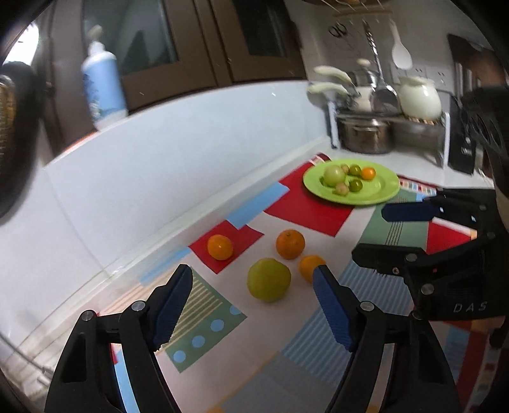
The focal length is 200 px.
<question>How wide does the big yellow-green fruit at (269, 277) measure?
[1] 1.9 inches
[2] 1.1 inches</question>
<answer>1</answer>
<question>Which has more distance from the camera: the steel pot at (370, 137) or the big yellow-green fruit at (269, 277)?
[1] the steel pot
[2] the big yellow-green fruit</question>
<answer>1</answer>
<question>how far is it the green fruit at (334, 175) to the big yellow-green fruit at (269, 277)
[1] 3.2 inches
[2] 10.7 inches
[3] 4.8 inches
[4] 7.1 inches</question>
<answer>2</answer>
